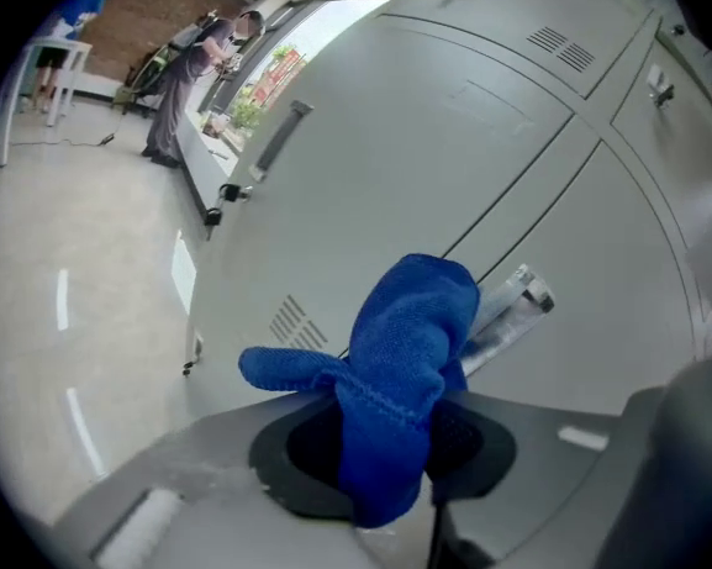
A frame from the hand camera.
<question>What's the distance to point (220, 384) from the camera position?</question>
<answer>Approx. 36.4 cm.</answer>
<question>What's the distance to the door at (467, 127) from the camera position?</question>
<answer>Approx. 10.6 cm.</answer>
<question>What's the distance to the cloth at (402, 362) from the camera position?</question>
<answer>Approx. 7.3 cm.</answer>
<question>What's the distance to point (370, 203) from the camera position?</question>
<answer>Approx. 15.0 cm.</answer>
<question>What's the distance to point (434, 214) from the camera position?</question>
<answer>Approx. 12.9 cm.</answer>
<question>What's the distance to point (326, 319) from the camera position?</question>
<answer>Approx. 18.7 cm.</answer>
